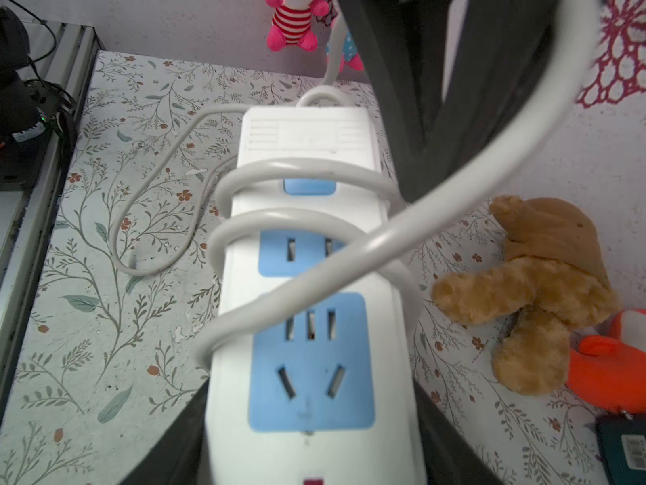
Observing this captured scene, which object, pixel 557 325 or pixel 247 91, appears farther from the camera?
pixel 247 91

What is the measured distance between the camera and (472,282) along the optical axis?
1.142 ft

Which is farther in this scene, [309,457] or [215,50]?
[215,50]

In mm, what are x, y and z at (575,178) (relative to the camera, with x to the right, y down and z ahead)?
(430, -102, 479)

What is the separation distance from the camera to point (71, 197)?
313mm

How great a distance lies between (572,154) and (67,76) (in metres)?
0.858

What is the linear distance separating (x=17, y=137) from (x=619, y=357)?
78.8 cm

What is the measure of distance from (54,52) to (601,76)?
90.3cm

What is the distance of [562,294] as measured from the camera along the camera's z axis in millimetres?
331

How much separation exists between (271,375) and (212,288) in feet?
0.842

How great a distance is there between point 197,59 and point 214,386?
29.38 inches

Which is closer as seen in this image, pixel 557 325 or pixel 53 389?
pixel 53 389

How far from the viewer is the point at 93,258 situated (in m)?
0.284

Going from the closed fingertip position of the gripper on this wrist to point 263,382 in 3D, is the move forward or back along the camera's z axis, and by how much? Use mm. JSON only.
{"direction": "back", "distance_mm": 23}

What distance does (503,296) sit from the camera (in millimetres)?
341

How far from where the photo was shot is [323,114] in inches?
4.34

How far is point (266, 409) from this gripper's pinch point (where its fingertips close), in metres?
0.029

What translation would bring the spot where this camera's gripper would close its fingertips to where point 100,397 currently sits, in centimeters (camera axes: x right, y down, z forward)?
(-18.9, 7.5, 13.1)

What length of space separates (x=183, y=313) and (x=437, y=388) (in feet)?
0.966

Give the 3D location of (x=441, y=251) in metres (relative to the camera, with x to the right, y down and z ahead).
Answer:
(0.188, 0.014, 0.442)

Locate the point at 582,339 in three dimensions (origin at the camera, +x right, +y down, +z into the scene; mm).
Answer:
(355, 123, 388)

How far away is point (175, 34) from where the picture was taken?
57.0 centimetres

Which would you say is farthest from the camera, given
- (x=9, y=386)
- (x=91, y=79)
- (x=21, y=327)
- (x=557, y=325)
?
(x=91, y=79)

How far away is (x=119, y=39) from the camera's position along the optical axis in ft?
1.801

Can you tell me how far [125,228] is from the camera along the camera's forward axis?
0.312 meters

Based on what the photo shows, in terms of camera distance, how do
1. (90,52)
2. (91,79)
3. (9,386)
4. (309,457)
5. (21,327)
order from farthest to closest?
(90,52) → (91,79) → (21,327) → (9,386) → (309,457)

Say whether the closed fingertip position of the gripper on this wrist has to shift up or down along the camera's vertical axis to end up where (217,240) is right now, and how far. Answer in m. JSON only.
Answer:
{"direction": "up", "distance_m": 0.050}
